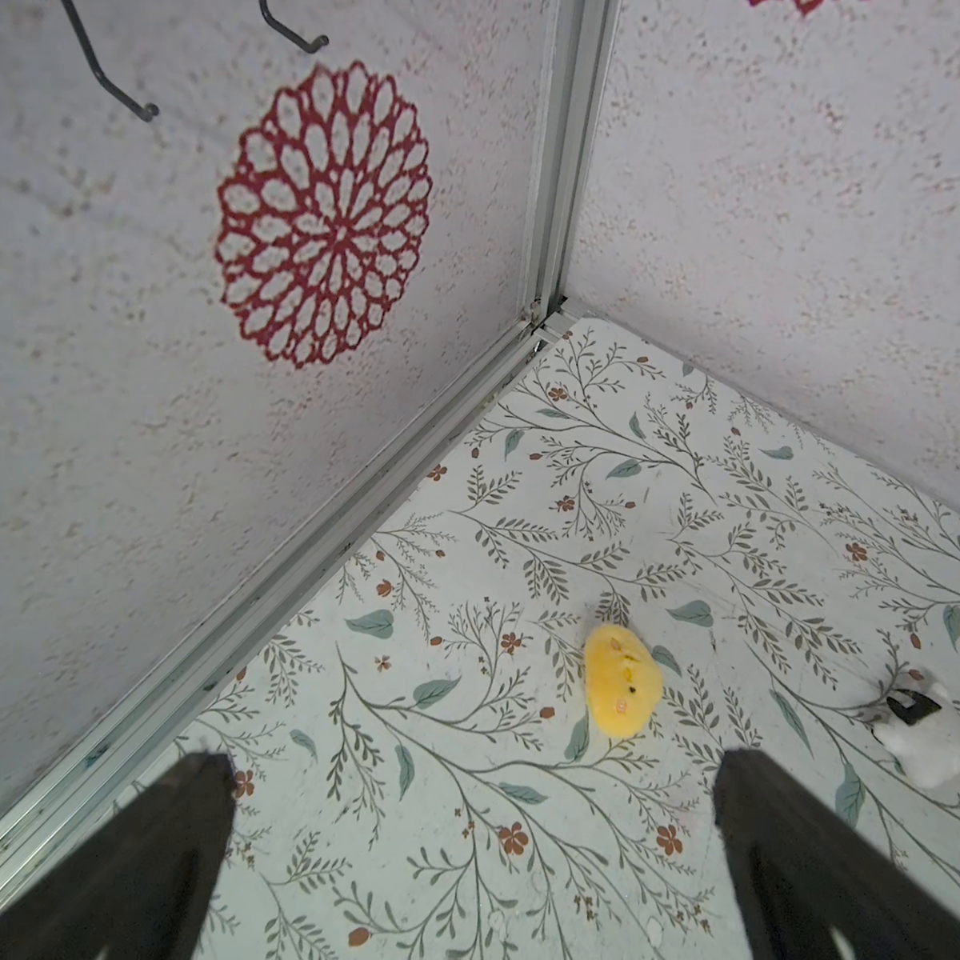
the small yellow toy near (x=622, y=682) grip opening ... 4.7 cm
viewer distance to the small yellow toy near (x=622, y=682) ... 32.7 cm
